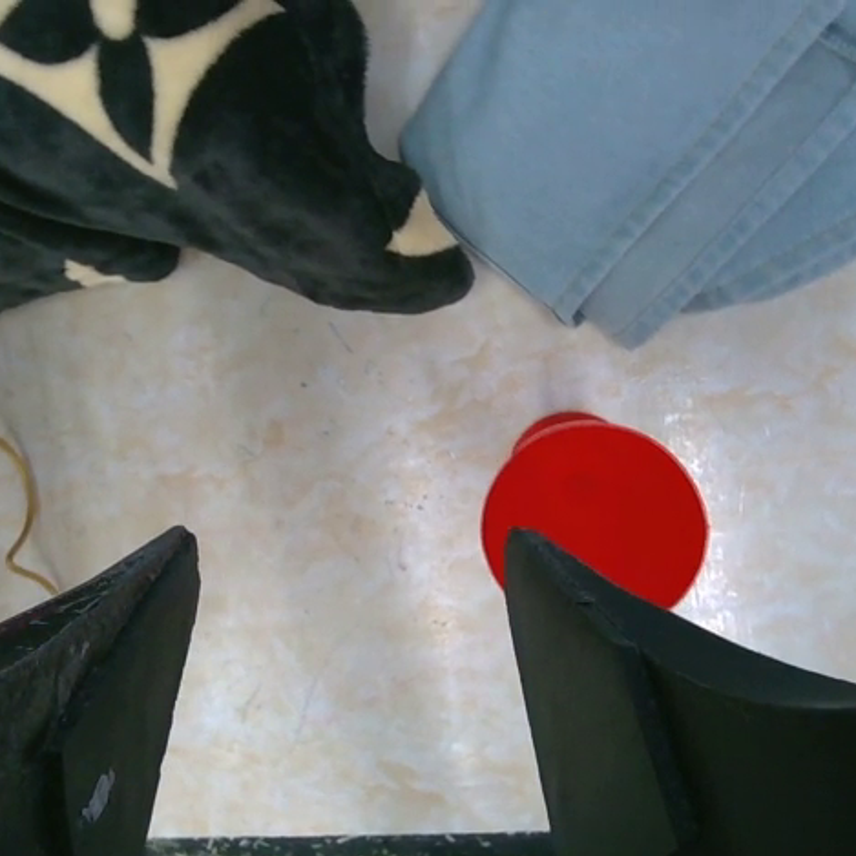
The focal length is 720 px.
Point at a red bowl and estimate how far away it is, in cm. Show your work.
Location: (584, 482)
Endpoints: (489, 492), (706, 521)
Size in the image = sqrt((706 - 489)^2 + (521 - 492)^2) = 219 px
Physical size: about 7.9 cm
Distance = focal length * physical size / size in the image = 720 * 7.9 / 219 = 26.0 cm
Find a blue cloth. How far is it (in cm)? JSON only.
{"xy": [650, 163], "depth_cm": 37.3}
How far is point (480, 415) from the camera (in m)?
0.44
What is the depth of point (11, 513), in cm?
52.6
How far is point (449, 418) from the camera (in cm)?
44.8
